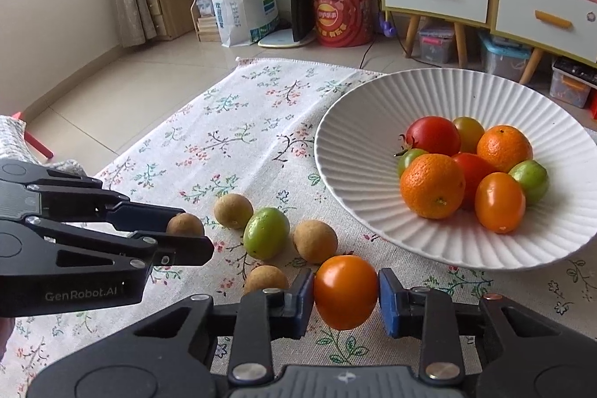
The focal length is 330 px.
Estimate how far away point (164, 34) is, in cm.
165.3
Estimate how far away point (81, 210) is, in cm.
14.1
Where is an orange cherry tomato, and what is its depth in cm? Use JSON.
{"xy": [346, 297], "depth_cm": 12.7}
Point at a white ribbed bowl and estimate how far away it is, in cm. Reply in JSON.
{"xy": [348, 155], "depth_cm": 21.3}
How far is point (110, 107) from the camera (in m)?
1.134
